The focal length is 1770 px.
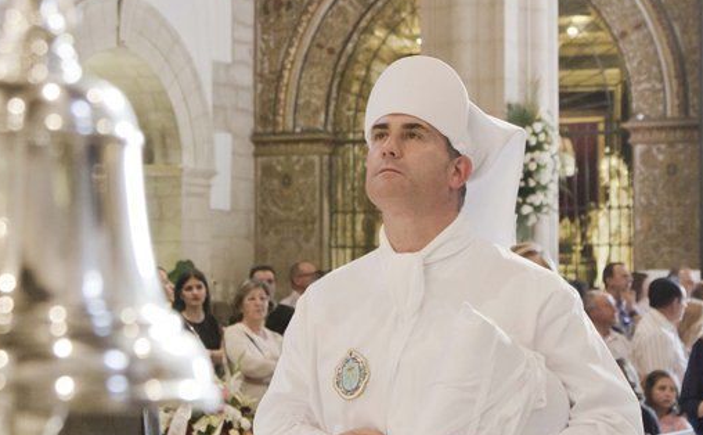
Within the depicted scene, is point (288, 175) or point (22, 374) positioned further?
point (288, 175)

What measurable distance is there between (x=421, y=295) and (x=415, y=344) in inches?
4.9

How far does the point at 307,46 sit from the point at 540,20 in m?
8.85

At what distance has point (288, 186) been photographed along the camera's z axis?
2062 centimetres

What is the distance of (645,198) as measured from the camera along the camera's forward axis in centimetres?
1902

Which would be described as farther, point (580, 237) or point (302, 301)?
point (580, 237)

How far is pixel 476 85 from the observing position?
38.7 ft

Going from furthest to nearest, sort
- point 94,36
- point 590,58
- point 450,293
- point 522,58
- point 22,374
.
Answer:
point 590,58 > point 94,36 > point 522,58 > point 450,293 > point 22,374

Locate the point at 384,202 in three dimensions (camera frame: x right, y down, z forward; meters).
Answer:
(0.06, -0.03, 3.32)

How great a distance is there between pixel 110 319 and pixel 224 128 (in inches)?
756

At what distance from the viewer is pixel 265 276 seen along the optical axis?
15.1 m

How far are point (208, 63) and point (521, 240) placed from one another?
8.35 meters

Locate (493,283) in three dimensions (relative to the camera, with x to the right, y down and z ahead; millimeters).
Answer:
(273, 126, 3406)

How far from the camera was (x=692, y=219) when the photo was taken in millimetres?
18844

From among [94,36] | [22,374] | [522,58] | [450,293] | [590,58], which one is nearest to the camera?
[22,374]

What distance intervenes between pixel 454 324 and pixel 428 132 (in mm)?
721

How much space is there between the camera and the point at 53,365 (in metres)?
0.82

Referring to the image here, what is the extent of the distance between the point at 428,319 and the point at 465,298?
0.32 ft

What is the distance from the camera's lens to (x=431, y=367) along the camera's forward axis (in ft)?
9.12

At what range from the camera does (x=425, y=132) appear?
334cm

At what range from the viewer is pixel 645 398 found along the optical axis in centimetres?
992

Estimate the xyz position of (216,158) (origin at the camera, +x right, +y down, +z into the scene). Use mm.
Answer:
(-1501, -654, 19815)

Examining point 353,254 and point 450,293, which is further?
point 353,254
